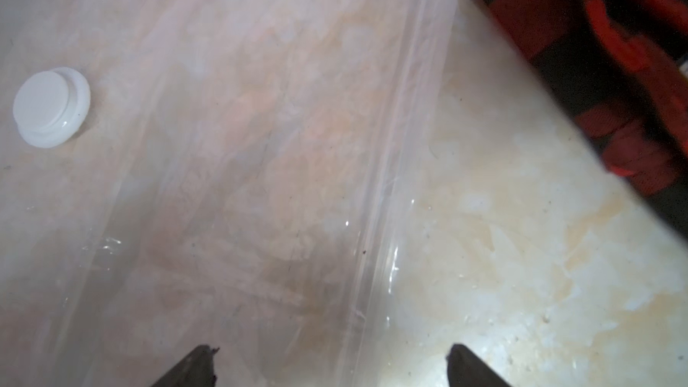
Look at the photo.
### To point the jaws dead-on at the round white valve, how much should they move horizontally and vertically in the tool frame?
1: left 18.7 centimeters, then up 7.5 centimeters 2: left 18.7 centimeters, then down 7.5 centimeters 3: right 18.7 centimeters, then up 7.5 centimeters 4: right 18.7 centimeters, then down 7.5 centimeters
1

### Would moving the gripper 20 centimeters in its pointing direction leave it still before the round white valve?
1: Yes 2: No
2

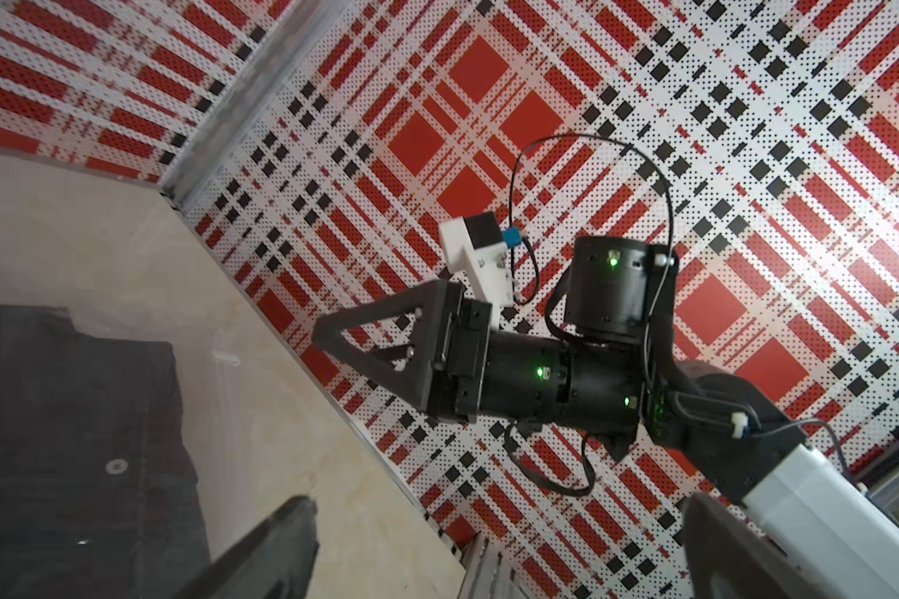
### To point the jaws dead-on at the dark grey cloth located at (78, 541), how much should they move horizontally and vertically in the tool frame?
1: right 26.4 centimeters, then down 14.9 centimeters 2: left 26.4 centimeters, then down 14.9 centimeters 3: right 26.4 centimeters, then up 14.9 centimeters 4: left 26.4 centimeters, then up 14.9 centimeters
2

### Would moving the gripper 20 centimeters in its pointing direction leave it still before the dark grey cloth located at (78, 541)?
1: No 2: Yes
1

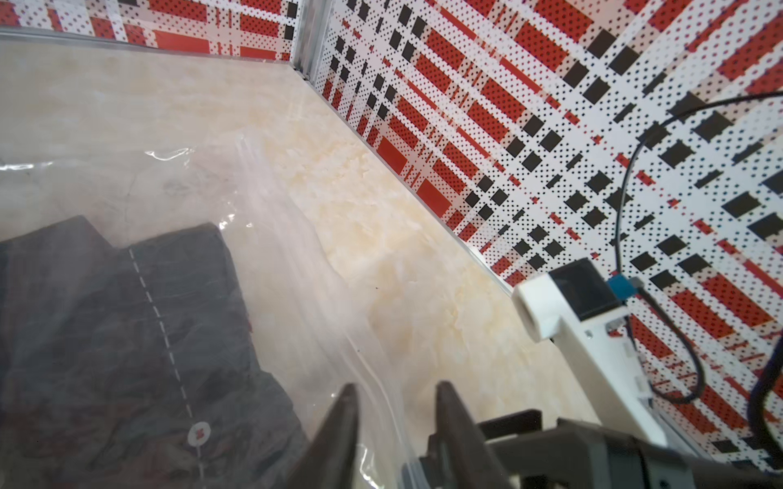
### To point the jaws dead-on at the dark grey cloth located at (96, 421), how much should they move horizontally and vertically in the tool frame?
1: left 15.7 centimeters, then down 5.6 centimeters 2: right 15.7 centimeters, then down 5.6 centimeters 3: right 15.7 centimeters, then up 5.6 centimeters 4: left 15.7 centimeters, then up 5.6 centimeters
1

